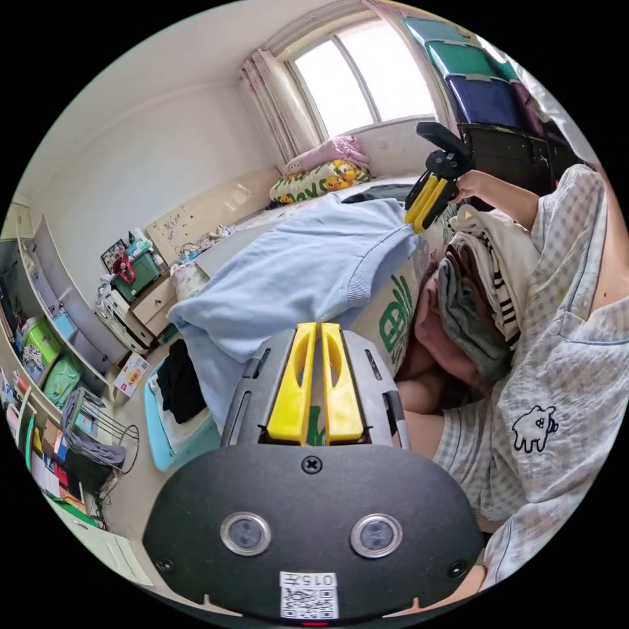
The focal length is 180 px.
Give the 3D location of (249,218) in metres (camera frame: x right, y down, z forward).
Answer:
(-1.100, -1.699, 2.661)

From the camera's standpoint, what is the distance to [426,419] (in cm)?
33.5

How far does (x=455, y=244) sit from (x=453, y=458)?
19.13 inches

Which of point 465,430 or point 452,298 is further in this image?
point 452,298

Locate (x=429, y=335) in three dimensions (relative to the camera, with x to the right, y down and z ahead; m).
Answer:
(0.348, 0.043, 0.502)

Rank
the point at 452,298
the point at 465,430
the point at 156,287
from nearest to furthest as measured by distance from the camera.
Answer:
the point at 465,430 < the point at 452,298 < the point at 156,287

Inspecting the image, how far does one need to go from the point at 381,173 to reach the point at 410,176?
2.130ft

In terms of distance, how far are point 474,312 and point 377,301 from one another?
31.0 cm

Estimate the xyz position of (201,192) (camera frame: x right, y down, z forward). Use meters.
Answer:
(-1.820, -2.028, 2.148)

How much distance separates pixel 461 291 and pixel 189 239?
3.15 m

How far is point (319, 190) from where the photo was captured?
179.9 centimetres

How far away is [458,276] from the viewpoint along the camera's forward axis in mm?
376

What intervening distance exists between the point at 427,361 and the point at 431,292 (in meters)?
0.22

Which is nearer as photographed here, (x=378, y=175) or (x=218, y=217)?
(x=378, y=175)

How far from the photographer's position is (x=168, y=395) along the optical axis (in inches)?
25.42

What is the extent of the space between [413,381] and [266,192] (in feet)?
12.00

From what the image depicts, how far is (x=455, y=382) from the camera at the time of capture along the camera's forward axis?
1.717 ft

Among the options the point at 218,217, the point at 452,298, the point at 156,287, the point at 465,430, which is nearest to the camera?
the point at 465,430

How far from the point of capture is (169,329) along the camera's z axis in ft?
6.20

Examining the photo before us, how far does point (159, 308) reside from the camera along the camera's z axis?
1.74m

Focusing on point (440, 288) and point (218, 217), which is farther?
point (218, 217)

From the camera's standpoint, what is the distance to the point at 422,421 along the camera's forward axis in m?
0.33

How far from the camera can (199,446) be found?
1.540 feet
